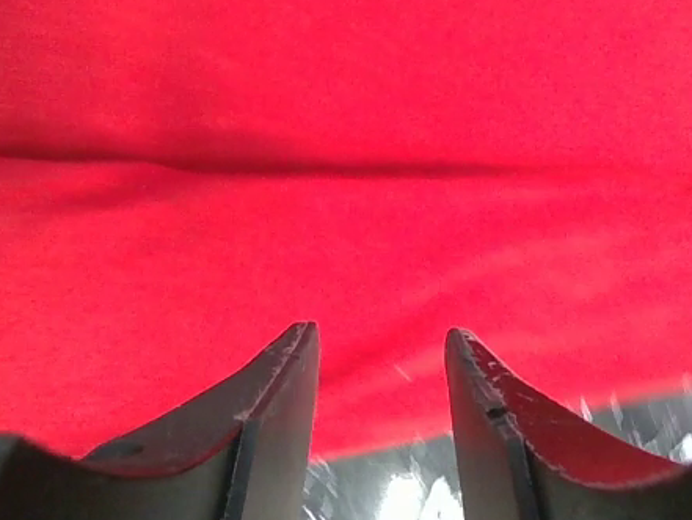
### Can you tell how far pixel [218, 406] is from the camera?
0.093 metres

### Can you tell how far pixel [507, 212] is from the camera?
0.253 metres

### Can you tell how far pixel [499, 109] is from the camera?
0.239 metres

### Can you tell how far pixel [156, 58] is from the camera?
0.194 metres

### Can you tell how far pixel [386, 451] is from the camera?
0.278 metres

